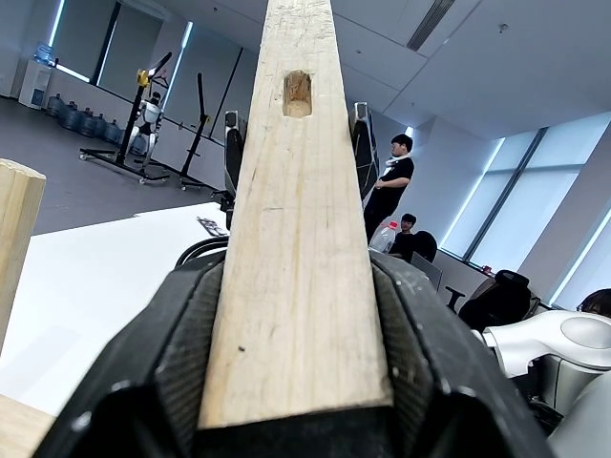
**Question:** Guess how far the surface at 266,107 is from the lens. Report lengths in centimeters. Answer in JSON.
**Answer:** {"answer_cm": 11.5}

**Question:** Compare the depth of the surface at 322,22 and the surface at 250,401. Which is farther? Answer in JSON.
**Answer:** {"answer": "surface at 322,22"}

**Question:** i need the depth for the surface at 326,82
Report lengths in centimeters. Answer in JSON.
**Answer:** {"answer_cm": 12.1}

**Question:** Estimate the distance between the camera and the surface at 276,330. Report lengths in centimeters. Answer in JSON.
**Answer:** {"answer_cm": 6.9}

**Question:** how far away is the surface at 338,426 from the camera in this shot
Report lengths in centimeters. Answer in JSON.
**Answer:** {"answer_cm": 6.0}

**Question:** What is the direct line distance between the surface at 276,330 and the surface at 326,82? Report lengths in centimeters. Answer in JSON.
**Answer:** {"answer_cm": 10.4}

